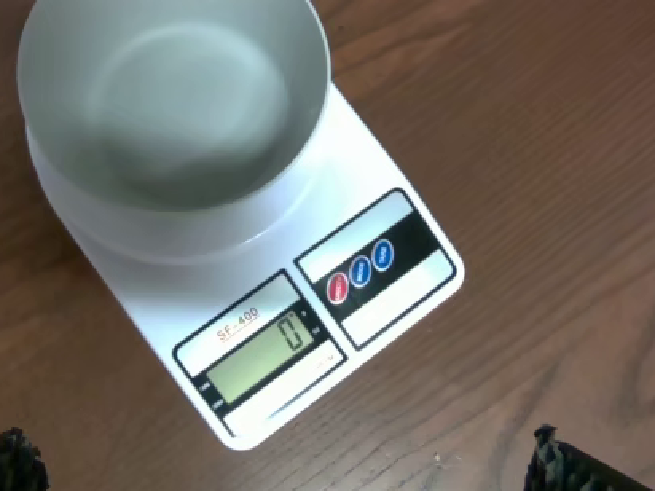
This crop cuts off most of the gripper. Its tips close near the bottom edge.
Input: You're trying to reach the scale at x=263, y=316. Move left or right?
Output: I'd say left.
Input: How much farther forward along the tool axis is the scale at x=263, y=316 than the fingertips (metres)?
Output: I'd say 0.15 metres.
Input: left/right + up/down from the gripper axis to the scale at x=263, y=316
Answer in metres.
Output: It's 0.01 metres left and 0.05 metres down in the gripper's frame.
